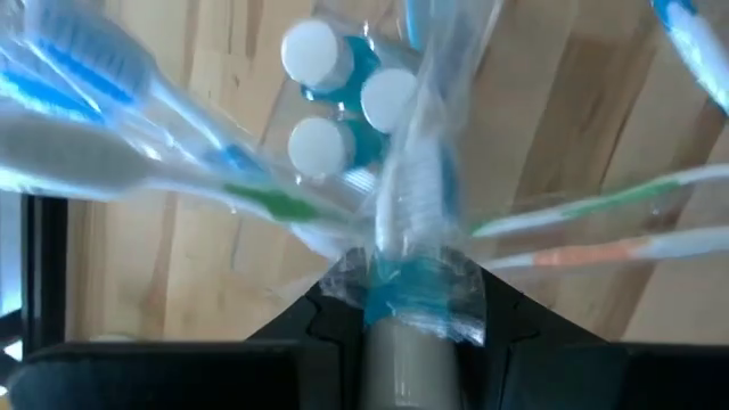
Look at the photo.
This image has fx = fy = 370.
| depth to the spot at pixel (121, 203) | 28.1 centimeters |
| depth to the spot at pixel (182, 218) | 27.2 centimeters |
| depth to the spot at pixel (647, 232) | 20.8 centimeters |
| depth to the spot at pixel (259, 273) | 26.8 centimeters |
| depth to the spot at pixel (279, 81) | 23.5 centimeters |
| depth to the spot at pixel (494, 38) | 20.5 centimeters |
